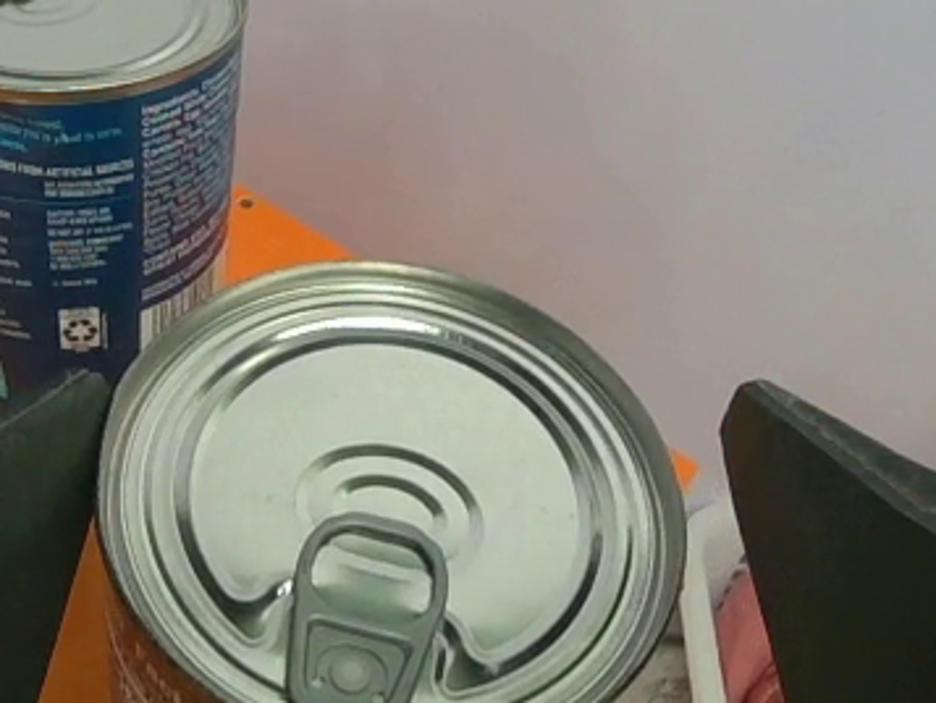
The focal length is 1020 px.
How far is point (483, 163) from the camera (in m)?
0.426
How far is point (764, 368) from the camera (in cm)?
51.8
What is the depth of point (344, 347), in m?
0.164
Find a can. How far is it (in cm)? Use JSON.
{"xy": [391, 528], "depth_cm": 13.9}
